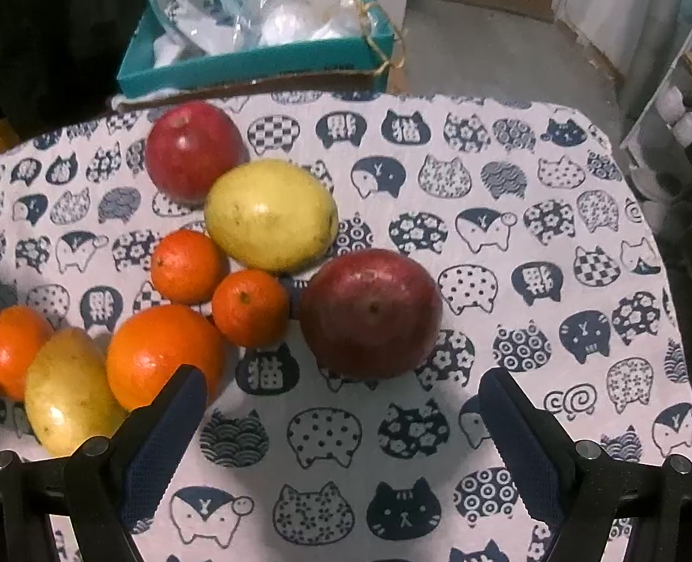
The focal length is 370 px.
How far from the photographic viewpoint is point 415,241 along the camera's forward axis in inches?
10.00

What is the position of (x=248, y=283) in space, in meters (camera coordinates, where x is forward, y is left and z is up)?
(0.198, 0.053, -0.001)

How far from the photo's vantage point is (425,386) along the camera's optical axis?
0.21 metres

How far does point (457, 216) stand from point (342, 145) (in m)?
0.10

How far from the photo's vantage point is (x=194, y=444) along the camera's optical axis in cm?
19.0

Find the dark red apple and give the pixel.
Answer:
[372,314]

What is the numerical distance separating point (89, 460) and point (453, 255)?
0.24m

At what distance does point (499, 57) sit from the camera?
1013 millimetres

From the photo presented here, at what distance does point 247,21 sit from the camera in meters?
0.39

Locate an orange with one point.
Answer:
(165, 356)

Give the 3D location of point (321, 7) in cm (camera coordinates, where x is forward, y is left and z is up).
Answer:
(37.7, 3.0, 34.6)

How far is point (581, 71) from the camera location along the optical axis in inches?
40.89

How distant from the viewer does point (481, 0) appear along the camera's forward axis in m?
1.19

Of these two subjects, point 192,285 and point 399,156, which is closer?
point 192,285

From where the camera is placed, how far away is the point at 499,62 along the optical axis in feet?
3.26

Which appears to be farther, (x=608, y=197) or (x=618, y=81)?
(x=618, y=81)

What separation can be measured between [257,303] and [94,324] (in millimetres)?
133

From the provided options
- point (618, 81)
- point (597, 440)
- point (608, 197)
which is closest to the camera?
point (597, 440)

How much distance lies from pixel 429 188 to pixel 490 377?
0.19 m
